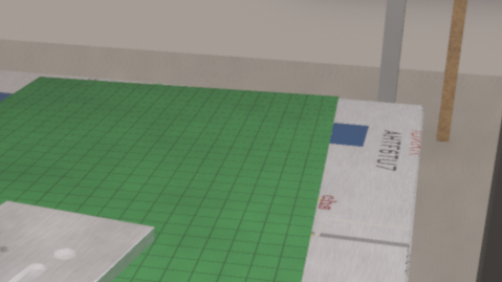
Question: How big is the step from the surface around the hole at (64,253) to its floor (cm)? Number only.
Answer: 0.4

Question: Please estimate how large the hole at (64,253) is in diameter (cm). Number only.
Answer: 1.5

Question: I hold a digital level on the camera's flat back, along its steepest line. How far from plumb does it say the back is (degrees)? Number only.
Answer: 19

